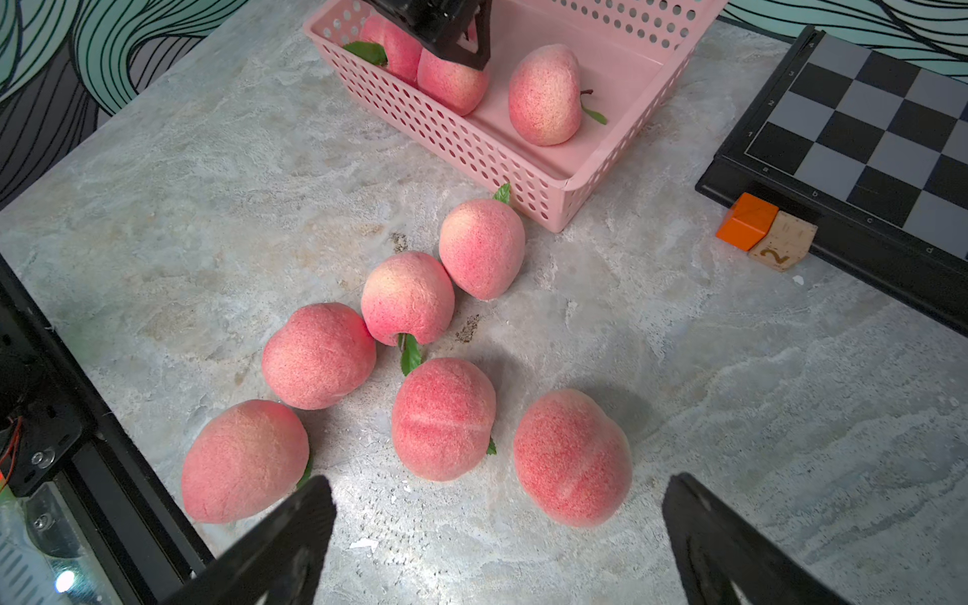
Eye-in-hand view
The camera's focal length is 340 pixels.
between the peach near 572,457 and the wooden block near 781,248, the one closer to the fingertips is the peach.
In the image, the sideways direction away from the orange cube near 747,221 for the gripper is left.
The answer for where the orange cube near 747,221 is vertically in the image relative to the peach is up.
